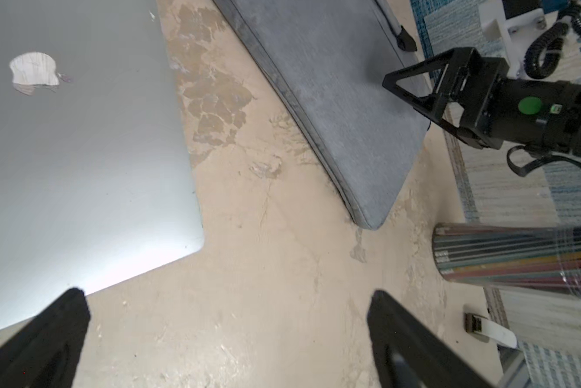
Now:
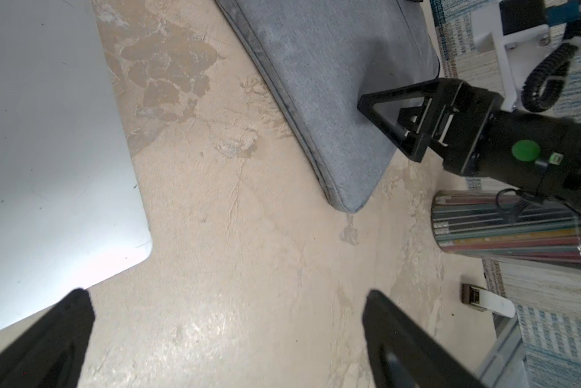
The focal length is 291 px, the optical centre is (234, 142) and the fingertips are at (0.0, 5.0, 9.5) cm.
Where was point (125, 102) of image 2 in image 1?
[185, 128]
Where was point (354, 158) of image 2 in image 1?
[372, 184]
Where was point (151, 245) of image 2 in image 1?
[203, 239]
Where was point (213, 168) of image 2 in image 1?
[247, 184]
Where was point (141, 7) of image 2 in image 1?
[198, 59]
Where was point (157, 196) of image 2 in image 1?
[206, 202]
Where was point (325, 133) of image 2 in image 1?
[349, 166]
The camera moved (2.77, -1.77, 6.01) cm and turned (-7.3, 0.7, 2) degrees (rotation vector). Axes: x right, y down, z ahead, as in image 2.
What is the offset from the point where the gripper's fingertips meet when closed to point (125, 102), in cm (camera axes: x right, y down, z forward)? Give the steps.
Match in image 1: (185, 128)
Lens distortion: small
Without the rotation = (185, 128) rotated by (7.3, -0.7, -2) degrees = (179, 92)
Parallax in x = 179 − 125 = 54 px
Pixels from centre = 179 − 234 = -55 px
Depth = (focal length × move right − pixels from centre × move ahead) / parallax = (291 × 2.77 − (-55) × 6.01) / 54 = (806.07 − (-330.55)) / 54 = 1136.62 / 54 = 21.0 cm
Right of the camera ≈ -7.9 cm
Down from the camera ≈ -2.7 cm
Offset = (right, down, depth) − fingertips = (-7.9, -2.7, 21.0) − (0.0, 5.0, 9.5) = (-7.9, -7.7, 11.5) cm
If I closed now, would that point be between the fingertips? no
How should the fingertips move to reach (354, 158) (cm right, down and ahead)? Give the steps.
Match in image 1: (372, 184)
Lens distortion: small, but non-square pixels can throw off triangulation
Depth ≈ 29.6 cm
Right of the camera = (x − centre x) × depth / focal length = (354 − 234) × 29.6 / 291 = 12.2 cm
Down from the camera = (y − centre y) × depth / focal length = (158 − 142) × 29.6 / 291 = 1.6 cm
Offset = (right, down, depth) − fingertips = (12.2, 1.6, 29.6) − (0.0, 5.0, 9.5) = (12.2, -3.4, 20.1) cm
If I closed now, would that point be between the fingertips? no
